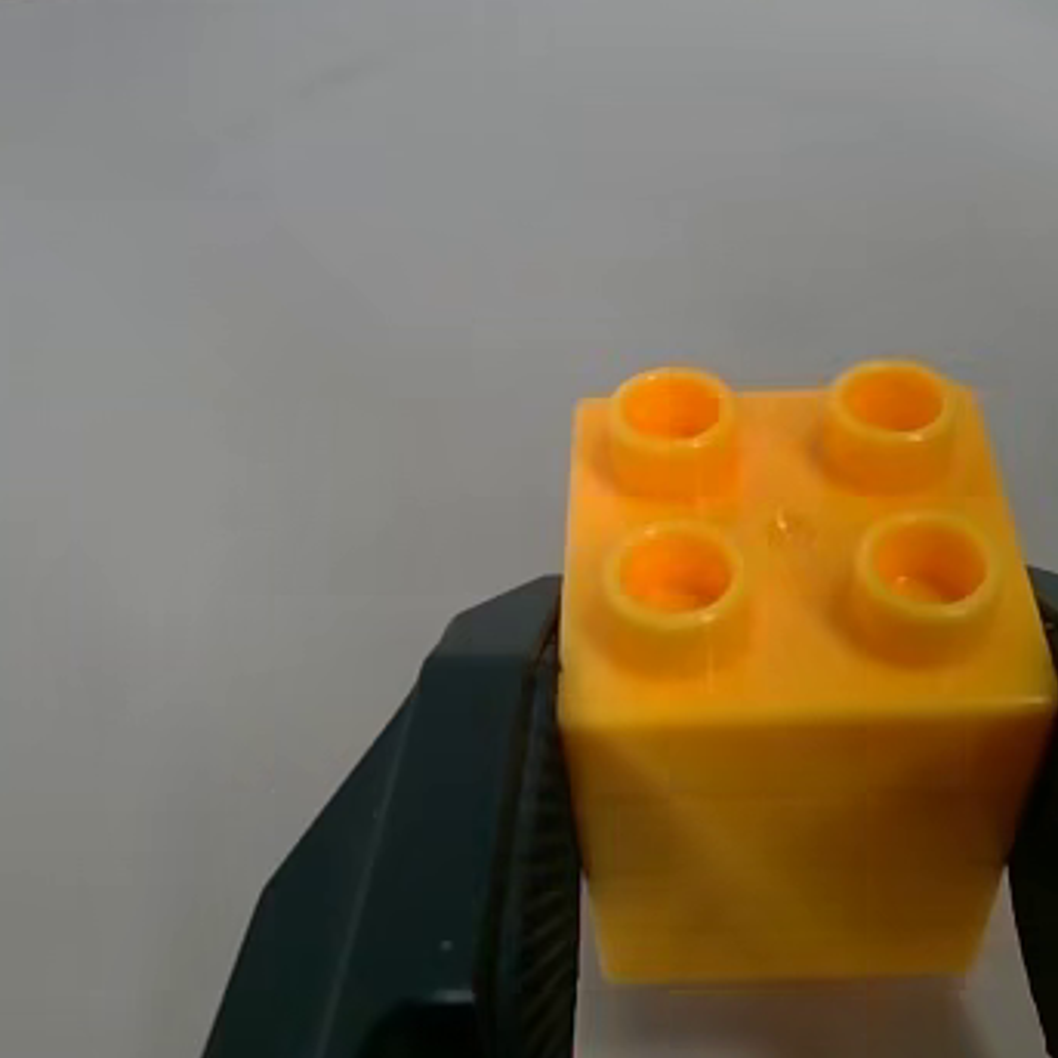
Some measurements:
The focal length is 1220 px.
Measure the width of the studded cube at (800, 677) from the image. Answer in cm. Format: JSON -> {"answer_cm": 3.1}
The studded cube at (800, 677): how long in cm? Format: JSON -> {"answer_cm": 4.7}
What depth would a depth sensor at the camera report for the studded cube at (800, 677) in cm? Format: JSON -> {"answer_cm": 7.6}
